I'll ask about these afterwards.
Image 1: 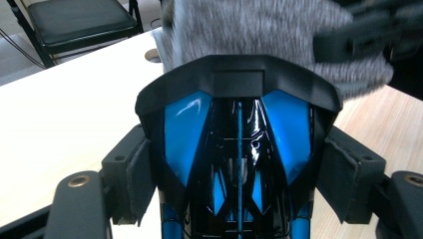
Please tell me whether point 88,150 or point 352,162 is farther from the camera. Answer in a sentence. In this photo, of point 88,150 and point 352,162, the more distant one is point 88,150.
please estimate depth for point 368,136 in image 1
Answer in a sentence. Point 368,136 in image 1 has a depth from the camera of 311mm.
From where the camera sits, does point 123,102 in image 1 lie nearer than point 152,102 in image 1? No.
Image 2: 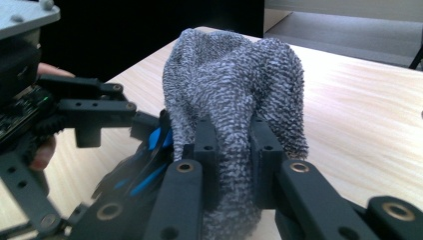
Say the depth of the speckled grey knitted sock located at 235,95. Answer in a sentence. From the viewpoint of this photo, the speckled grey knitted sock located at 235,95 is 97mm away.
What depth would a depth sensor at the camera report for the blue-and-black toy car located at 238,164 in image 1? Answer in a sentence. The camera sees the blue-and-black toy car located at 238,164 in image 1 at a depth of 71mm.
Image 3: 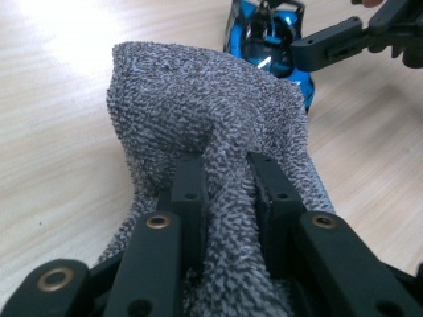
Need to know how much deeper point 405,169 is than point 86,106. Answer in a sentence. The range offset of point 405,169 beyond point 86,106 is 31mm.
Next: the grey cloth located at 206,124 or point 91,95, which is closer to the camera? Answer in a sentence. Comparing the grey cloth located at 206,124 with point 91,95, the nearer to the camera is the grey cloth located at 206,124.
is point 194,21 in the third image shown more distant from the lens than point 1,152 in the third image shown Yes.
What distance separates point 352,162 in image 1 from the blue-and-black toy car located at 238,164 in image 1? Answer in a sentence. Point 352,162 in image 1 and the blue-and-black toy car located at 238,164 in image 1 are 33mm apart.
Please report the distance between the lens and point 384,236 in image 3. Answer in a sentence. Point 384,236 in image 3 is at a depth of 178mm.
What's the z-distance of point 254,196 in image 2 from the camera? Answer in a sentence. Point 254,196 in image 2 lies at roughly 85mm from the camera.
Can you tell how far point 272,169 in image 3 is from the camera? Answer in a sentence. Looking through the camera, point 272,169 in image 3 is about 81mm away.
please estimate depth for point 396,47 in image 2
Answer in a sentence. Measured from the camera, point 396,47 in image 2 is 1252mm away.
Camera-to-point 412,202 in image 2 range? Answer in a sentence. The estimated depth of point 412,202 in image 2 from the camera is 206mm.
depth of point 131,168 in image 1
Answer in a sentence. Relative to the camera, point 131,168 in image 1 sits at a depth of 62mm.
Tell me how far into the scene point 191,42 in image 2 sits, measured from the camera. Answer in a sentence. Looking through the camera, point 191,42 in image 2 is about 155mm away.
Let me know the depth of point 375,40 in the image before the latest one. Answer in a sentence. Measured from the camera, point 375,40 in the image before the latest one is 1352mm away.
